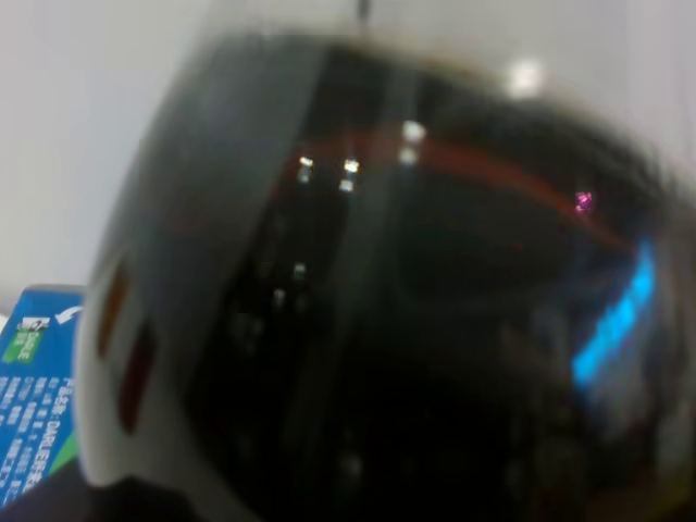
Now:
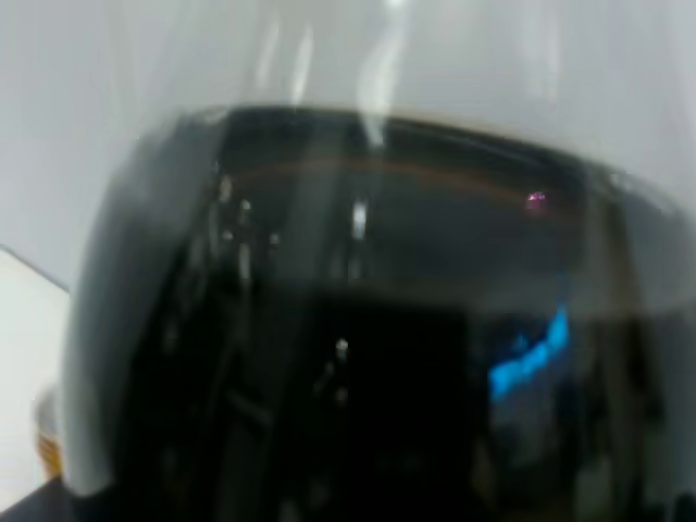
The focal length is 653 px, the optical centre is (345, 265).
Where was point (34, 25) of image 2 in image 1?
out of view
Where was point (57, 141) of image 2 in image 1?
out of view
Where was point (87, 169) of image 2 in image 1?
out of view
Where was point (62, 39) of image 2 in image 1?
out of view
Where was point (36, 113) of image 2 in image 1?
out of view
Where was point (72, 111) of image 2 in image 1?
out of view
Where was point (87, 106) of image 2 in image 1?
out of view
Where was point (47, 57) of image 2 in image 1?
out of view
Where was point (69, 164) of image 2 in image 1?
out of view
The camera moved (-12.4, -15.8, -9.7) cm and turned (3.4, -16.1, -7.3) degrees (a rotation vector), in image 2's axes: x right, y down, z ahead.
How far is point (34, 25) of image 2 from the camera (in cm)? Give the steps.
Same point in image 1: out of view, so can't triangulate
Depth: about 50.5 cm
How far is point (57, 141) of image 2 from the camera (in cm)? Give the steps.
Same point in image 1: out of view, so can't triangulate
Depth: about 56.1 cm
